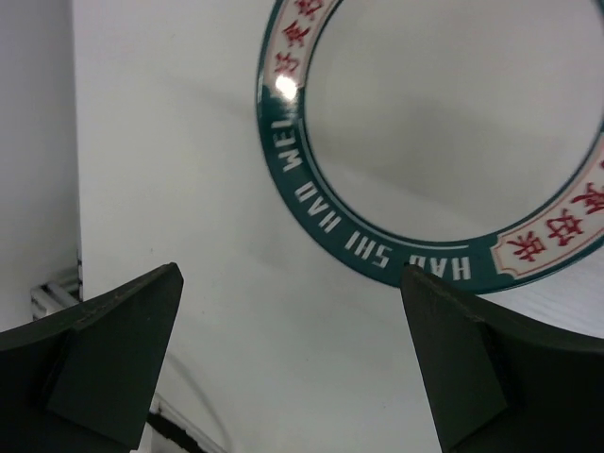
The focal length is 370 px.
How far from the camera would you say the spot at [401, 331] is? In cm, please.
Roughly 22 cm.
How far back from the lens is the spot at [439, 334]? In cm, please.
Approximately 11 cm.
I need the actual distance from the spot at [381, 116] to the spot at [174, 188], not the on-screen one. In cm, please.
Estimated: 17 cm.
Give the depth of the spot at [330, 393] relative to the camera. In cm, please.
The depth is 26 cm.
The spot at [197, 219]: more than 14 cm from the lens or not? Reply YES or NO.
YES.
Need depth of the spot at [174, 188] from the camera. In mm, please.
The spot at [174, 188] sits about 283 mm away.
